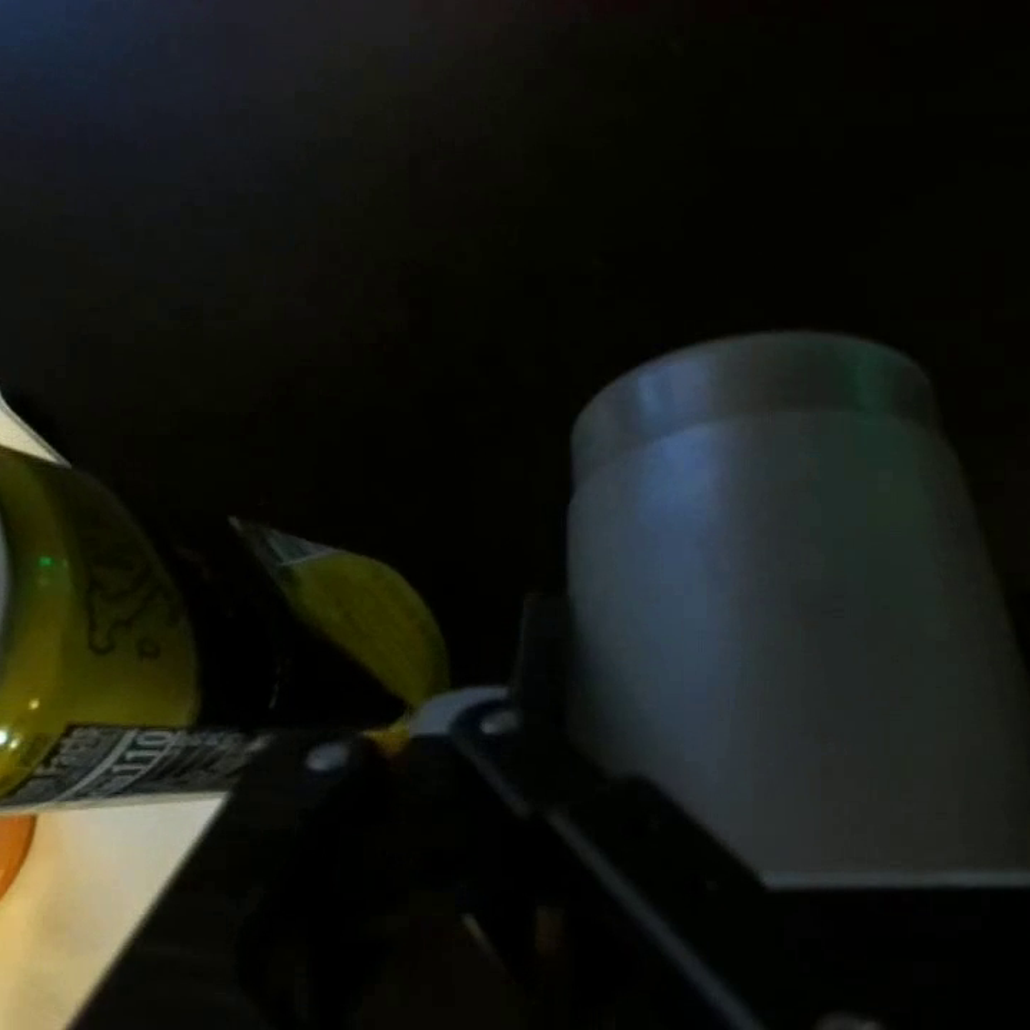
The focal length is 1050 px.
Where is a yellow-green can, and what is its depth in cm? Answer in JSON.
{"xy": [3, 645], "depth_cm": 14.3}
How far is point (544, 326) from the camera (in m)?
0.285
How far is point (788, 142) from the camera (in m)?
0.272
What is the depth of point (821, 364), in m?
0.158
